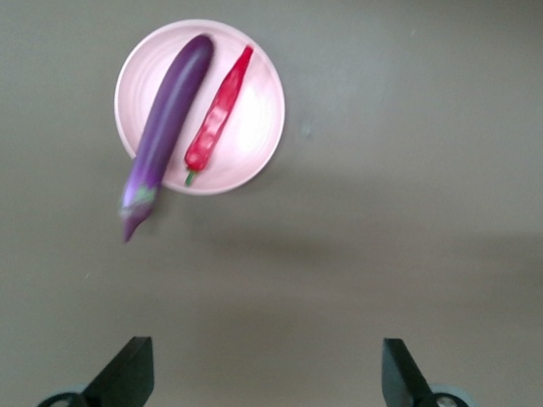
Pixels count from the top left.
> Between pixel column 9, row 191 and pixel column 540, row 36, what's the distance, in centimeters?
Estimated: 69.0 cm.
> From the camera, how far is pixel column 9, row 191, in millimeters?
It's roughly 511 mm from the lens.
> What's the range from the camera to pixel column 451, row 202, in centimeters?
Estimated at 49.6 cm.
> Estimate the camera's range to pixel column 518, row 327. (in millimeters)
I'd estimate 530 mm.
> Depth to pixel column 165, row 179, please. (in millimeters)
It's about 482 mm away.
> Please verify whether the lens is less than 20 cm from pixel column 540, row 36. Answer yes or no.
no
